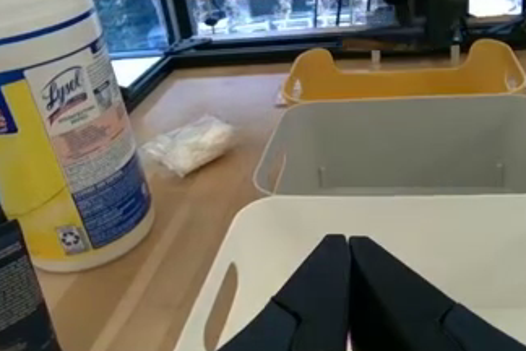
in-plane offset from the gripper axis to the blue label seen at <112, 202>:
0.15 metres left, then 0.10 metres down.
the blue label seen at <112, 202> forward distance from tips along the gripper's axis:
0.26 metres.
